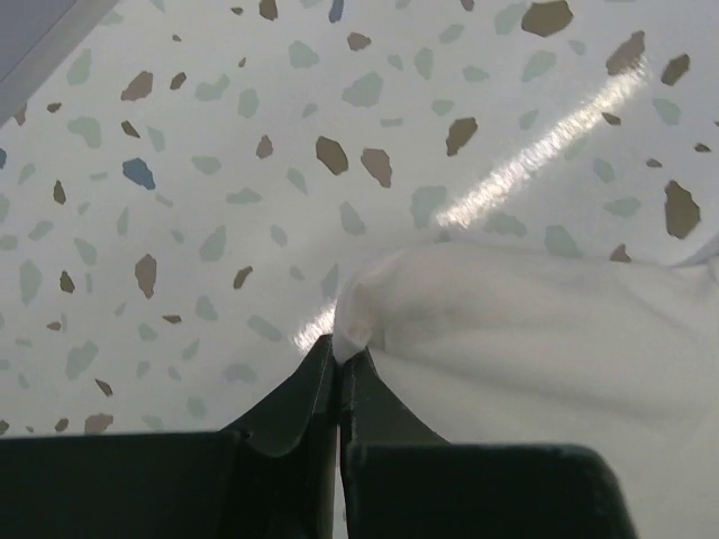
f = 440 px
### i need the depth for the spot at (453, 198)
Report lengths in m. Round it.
Approx. 0.20 m.

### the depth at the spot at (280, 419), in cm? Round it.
Approx. 8 cm.

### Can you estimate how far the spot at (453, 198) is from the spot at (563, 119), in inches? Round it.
Approx. 2 in.

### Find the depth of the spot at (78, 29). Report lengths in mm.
Approx. 229 mm.

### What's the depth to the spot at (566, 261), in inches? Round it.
Approx. 8 in.

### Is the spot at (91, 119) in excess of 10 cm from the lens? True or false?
True.

